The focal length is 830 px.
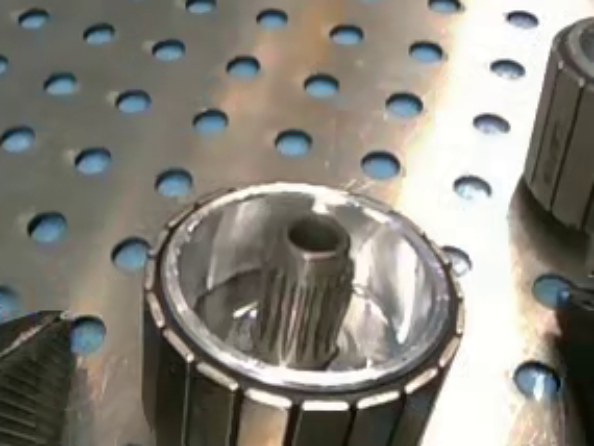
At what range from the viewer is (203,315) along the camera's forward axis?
3.78 inches

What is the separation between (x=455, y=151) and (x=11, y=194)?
7.7 centimetres

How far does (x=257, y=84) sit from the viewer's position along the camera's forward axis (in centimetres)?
15.9

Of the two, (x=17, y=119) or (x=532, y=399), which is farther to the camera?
(x=17, y=119)

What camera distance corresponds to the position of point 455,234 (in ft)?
0.443

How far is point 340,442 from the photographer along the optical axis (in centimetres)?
8.8

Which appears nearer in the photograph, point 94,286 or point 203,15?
point 94,286

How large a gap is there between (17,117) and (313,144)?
0.180ft

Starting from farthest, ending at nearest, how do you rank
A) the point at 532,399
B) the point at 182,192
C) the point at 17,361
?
the point at 182,192, the point at 532,399, the point at 17,361

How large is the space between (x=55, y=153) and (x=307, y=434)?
0.260 feet

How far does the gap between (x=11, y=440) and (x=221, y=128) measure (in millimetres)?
81

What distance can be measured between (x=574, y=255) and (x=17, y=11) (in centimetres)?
12.1

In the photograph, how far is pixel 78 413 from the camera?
0.109m

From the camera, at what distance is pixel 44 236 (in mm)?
133

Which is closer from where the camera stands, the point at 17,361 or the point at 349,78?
the point at 17,361

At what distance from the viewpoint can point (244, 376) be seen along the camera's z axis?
0.086 meters

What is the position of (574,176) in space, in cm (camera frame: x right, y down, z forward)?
(4.1, -0.7, 12.5)

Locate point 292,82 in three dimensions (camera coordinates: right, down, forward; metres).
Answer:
(-0.001, -0.027, 0.160)

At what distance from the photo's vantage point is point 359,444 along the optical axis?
89 millimetres

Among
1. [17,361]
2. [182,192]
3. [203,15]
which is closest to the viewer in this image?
[17,361]

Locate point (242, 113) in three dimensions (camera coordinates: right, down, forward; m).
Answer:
(-0.010, -0.020, 0.153)

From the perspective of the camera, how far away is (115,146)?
14.5 cm
